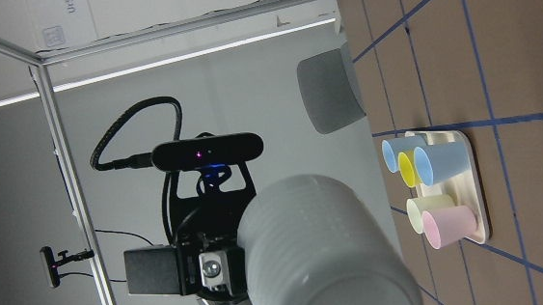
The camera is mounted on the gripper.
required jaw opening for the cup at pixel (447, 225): 2.6 inches
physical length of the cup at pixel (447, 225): 3.9 inches
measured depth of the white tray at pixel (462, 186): 34.5 inches
